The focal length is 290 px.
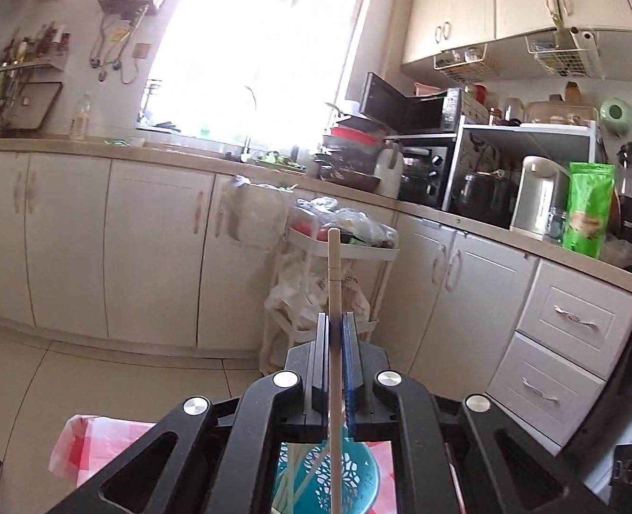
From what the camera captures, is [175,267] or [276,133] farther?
[276,133]

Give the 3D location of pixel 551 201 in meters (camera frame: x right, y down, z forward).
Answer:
(0.775, -0.177, 0.710)

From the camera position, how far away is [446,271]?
0.932 meters

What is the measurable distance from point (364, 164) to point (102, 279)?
1230mm

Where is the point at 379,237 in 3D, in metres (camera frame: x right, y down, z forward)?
(0.194, -0.061, 0.878)

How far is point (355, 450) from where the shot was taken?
7.93 inches

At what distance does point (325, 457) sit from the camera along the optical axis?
0.211 meters

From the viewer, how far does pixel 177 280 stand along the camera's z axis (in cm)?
93.9

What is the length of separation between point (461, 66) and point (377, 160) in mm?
701

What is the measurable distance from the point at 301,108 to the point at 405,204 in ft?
2.753

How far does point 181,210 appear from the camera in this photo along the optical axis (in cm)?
87.8

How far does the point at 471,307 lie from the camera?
32.37 inches

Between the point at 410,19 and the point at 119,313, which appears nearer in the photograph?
the point at 119,313

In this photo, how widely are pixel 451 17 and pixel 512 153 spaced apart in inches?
33.59

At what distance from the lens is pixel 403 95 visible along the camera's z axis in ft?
4.672

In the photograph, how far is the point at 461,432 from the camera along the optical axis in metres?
0.061

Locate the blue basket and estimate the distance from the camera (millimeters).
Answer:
(361, 475), 181 millimeters

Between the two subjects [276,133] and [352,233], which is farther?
[276,133]
